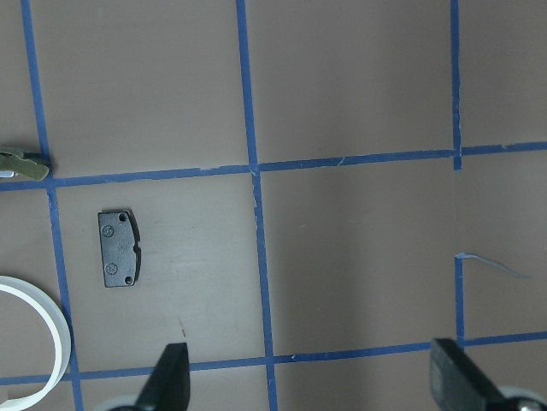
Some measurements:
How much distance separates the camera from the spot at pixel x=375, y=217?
0.480 m
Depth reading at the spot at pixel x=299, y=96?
0.461 m
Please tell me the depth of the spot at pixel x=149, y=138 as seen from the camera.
0.461 m
